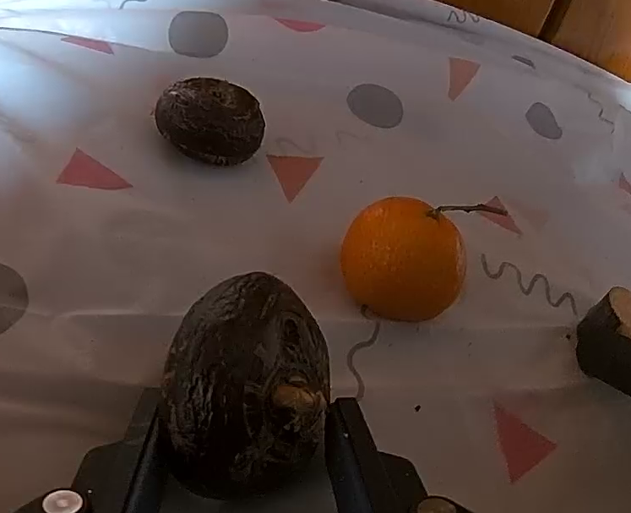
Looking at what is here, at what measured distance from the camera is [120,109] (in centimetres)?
19.6

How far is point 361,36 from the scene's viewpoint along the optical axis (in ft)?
0.913

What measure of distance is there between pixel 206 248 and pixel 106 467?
85 millimetres

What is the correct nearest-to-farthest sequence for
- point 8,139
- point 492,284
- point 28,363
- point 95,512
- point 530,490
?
point 95,512 → point 28,363 → point 530,490 → point 8,139 → point 492,284

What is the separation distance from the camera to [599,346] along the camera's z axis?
0.564ft

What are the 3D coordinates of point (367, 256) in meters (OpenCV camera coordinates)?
(0.015, 0.000, 0.155)

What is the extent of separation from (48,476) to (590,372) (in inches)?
7.12

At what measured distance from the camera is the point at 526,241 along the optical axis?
231mm

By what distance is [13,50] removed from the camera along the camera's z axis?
0.626 feet

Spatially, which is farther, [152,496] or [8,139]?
[8,139]

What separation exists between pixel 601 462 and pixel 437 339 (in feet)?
0.245

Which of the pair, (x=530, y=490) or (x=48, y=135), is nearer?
(x=530, y=490)

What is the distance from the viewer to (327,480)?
11.6 centimetres

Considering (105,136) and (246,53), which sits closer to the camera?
(105,136)

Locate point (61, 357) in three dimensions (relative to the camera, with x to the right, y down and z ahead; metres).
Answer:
(-0.062, 0.025, 0.114)

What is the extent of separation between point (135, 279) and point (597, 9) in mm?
545

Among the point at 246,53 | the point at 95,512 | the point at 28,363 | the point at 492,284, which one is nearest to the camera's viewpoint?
the point at 95,512

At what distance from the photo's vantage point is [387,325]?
0.161 m

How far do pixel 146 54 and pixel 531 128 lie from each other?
242mm

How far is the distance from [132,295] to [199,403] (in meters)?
0.051

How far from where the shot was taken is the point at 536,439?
0.148 metres

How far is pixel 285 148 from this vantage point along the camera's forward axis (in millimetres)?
217

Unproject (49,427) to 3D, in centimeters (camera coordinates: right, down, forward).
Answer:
(-5.9, 3.9, 10.1)
